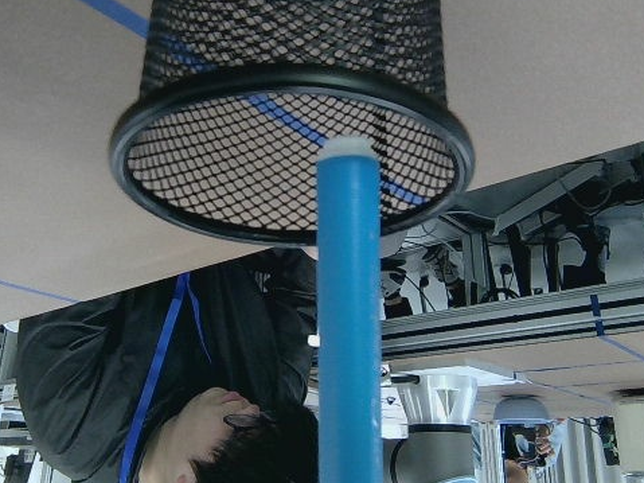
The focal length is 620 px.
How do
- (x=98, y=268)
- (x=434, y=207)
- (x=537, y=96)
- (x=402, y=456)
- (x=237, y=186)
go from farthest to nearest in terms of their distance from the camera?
(x=402, y=456)
(x=98, y=268)
(x=537, y=96)
(x=237, y=186)
(x=434, y=207)

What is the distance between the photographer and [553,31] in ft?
0.812

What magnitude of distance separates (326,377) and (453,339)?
94.8 cm

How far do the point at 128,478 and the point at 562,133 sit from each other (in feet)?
2.604

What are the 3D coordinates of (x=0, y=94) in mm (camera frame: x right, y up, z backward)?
(-152, 70, -288)

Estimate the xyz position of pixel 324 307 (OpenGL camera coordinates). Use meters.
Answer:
(0.001, -0.014, -0.130)

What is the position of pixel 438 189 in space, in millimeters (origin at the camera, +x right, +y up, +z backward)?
(32, 15, -174)

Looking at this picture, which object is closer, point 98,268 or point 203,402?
point 98,268

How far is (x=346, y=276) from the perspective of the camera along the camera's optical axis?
5.02 inches

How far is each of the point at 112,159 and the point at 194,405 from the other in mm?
804

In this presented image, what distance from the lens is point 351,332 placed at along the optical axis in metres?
0.127

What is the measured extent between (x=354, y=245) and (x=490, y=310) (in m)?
0.928

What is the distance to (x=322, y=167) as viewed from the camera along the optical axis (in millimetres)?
131

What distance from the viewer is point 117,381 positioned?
2.835 feet

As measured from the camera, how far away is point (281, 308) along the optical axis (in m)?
1.077

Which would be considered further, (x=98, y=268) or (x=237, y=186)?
(x=98, y=268)

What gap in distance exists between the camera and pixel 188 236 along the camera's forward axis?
46.0 centimetres

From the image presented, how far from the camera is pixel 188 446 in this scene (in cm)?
84.5

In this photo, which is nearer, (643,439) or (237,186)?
(237,186)

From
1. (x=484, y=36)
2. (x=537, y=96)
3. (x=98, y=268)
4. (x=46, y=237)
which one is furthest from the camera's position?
(x=98, y=268)

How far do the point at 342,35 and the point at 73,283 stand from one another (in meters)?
0.516

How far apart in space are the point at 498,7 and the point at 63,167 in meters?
0.253

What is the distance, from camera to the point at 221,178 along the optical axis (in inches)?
7.64
